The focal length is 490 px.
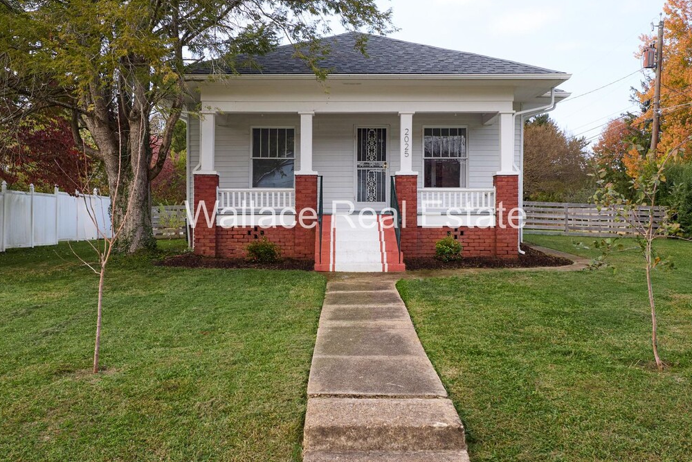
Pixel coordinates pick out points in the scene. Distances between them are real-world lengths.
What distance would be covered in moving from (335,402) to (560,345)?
2432mm

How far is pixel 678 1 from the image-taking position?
2168 cm

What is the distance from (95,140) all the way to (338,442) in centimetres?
984

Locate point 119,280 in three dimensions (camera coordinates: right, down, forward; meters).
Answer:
(-3.63, 0.79, 7.98)

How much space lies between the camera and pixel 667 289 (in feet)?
23.8

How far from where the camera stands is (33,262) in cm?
1039

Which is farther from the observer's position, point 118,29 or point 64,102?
point 64,102

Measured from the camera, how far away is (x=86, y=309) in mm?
6078

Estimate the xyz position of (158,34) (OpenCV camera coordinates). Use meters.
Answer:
(-3.27, -3.42, 8.52)

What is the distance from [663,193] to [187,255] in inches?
712

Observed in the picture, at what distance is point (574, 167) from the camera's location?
29.1 m

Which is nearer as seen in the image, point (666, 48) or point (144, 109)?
point (144, 109)

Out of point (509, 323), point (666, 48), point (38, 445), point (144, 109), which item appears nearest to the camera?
point (38, 445)

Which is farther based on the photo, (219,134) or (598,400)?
(219,134)

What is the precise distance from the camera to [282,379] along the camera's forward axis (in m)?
3.74

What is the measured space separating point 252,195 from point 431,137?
15.1 ft

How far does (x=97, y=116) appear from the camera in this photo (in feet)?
33.4

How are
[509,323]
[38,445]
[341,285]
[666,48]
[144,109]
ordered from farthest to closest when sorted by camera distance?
[666,48]
[144,109]
[341,285]
[509,323]
[38,445]

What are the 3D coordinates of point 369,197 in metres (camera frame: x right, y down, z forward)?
(0.60, -0.83, 12.08)

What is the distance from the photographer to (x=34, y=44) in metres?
8.29

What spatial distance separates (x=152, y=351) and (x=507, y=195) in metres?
7.86

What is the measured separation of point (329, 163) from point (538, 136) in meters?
21.1

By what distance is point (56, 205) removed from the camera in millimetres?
14730
